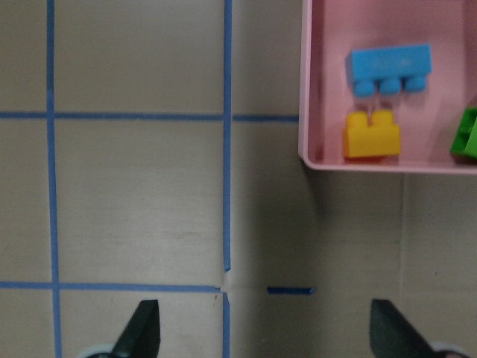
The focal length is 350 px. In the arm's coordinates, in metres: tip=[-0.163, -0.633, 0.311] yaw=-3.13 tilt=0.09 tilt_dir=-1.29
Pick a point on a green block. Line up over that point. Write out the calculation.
Green block: pixel (464, 145)
Where the gripper would land: (257, 216)
Gap right in the image ≈ 0.271 m
Gap up in the image ≈ 0.090 m
Image right, in the arm's axes = (cos(yaw), sin(yaw)) = (cos(-3.13), sin(-3.13)) = (-1.000, -0.012)
Image up, in the arm's axes = (-sin(yaw), cos(yaw)) = (0.012, -1.000)
Move = gap right × image right + gap up × image up = 0.271 × (-1.000, -0.012) + 0.090 × (0.012, -1.000) = (-0.270, -0.093) m
Goal = tip + move = (-0.163, -0.633) + (-0.270, -0.093) = (-0.433, -0.726) m
Distance to move = √((-0.270)² + (-0.093)²) = 0.286 m
Already lined up (within 0.02 m)? 0.286 ≥ 0.02, so no
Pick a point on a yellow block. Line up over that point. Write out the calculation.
Yellow block: pixel (378, 139)
Where the gripper would land: (257, 216)
Gap right in the image ≈ 0.153 m
Gap up in the image ≈ 0.099 m
Image right, in the arm's axes = (cos(yaw), sin(yaw)) = (cos(-3.13), sin(-3.13)) = (-1.000, -0.012)
Image up, in the arm's axes = (-sin(yaw), cos(yaw)) = (0.012, -1.000)
Move = gap right × image right + gap up × image up = 0.153 × (-1.000, -0.012) + 0.099 × (0.012, -1.000) = (-0.152, -0.101) m
Goal = tip + move = (-0.163, -0.633) + (-0.152, -0.101) = (-0.315, -0.734) m
Distance to move = √((-0.152)² + (-0.101)²) = 0.182 m
Already lined up (within 0.02 m)? 0.182 ≥ 0.02, so no
